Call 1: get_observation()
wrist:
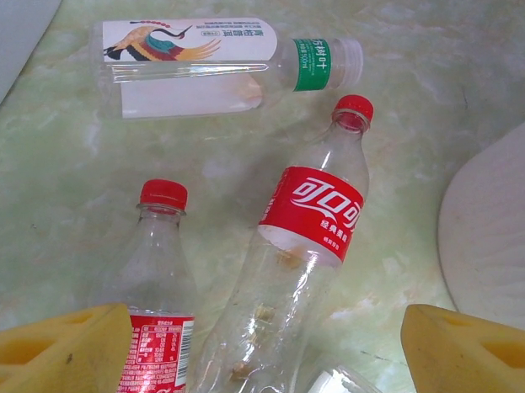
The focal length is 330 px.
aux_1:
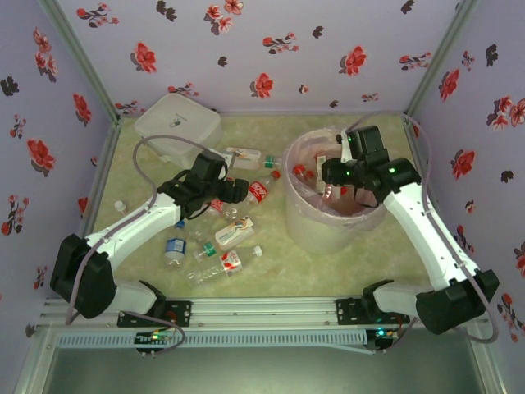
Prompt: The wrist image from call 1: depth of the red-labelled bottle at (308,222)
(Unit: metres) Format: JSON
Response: {"value_m": 0.201}

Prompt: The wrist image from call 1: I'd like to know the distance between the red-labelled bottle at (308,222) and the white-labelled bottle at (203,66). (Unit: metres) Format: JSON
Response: {"value_m": 0.129}

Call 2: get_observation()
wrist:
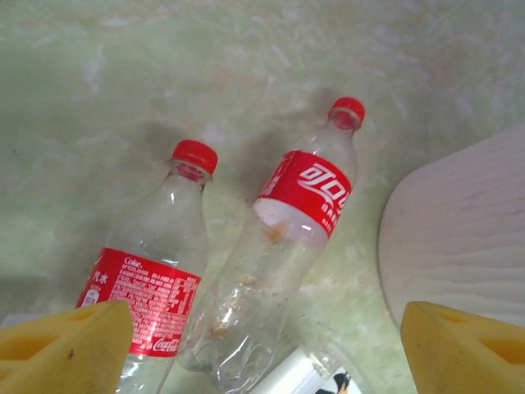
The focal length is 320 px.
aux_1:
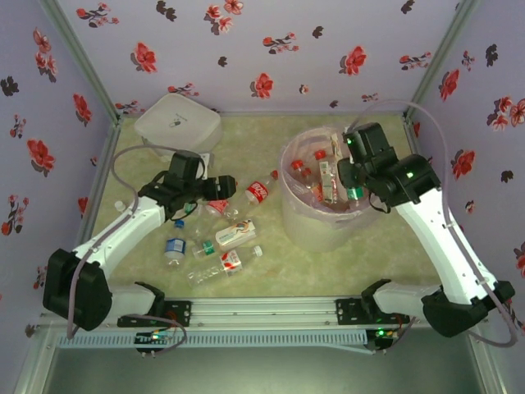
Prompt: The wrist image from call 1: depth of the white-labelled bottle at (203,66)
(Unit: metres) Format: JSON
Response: {"value_m": 0.228}

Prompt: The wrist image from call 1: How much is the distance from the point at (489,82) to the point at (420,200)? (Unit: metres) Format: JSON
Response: {"value_m": 0.165}

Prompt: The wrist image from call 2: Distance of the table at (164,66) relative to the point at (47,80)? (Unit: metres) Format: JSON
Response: {"value_m": 0.084}

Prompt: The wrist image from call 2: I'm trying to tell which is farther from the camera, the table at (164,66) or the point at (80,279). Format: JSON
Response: {"value": "table at (164,66)"}

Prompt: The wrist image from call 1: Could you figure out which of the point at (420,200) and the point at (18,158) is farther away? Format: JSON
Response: {"value": "point at (420,200)"}

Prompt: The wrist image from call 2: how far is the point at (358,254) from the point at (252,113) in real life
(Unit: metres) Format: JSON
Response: {"value_m": 0.162}

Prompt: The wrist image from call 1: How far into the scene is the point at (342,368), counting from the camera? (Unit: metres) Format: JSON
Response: {"value_m": 0.236}

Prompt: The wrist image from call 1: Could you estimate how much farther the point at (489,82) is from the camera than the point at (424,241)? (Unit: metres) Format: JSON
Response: {"value_m": 0.065}

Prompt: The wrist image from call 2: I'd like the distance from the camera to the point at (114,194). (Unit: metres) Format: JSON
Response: {"value_m": 0.227}

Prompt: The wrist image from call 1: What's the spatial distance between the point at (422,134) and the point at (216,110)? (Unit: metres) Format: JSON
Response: {"value_m": 0.192}

